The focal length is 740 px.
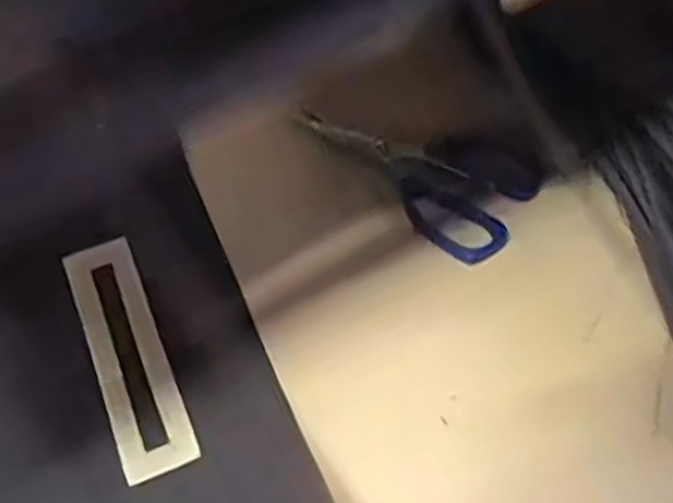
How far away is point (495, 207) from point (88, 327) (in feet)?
0.891

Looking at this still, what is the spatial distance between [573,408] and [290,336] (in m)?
0.171

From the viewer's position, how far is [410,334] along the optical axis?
1.481 feet

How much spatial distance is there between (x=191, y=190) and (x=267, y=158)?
5.8cm

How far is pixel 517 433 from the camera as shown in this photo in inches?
16.55

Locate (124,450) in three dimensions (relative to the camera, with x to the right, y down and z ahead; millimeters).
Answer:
(-119, 112, 418)

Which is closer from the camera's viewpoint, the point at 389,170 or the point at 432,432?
the point at 432,432

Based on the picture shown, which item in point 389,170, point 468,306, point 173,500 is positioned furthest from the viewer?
point 389,170

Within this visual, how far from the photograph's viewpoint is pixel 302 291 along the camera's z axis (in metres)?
0.470

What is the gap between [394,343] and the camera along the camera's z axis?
45.0 cm

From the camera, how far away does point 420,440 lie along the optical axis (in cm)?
41.8

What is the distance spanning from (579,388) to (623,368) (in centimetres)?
2.8

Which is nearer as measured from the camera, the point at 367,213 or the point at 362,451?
the point at 362,451

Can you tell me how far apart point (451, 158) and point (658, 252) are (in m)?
0.148

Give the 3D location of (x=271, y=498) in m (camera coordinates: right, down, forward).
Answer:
(-0.036, 0.136, 0.409)

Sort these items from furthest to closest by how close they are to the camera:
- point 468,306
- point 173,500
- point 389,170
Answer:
point 389,170 → point 468,306 → point 173,500

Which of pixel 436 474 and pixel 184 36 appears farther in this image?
pixel 184 36

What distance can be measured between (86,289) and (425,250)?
0.717 feet

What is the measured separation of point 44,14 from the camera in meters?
0.506

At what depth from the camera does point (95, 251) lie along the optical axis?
0.487 metres

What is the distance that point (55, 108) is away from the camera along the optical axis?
20.22 inches

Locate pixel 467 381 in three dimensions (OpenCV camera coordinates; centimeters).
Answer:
(7.6, 7.6, 43.1)

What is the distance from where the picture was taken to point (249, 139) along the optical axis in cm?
53.1
